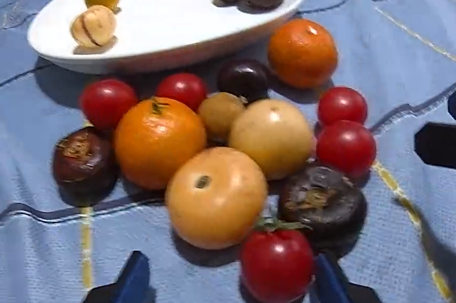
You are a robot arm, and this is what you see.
With columns numbered from the right edge, is the column shift that would bring the dark brown wrinkled fruit near x=323, y=205 to the centre negative or positive? Format: JSON -> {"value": "positive"}
With y growing downward, would a filter keeping objects whose y is smaller than the y of the small glossy red tomato near x=276, y=271 keep the dark brown wrinkled fruit near x=323, y=205? Format: JSON -> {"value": "yes"}
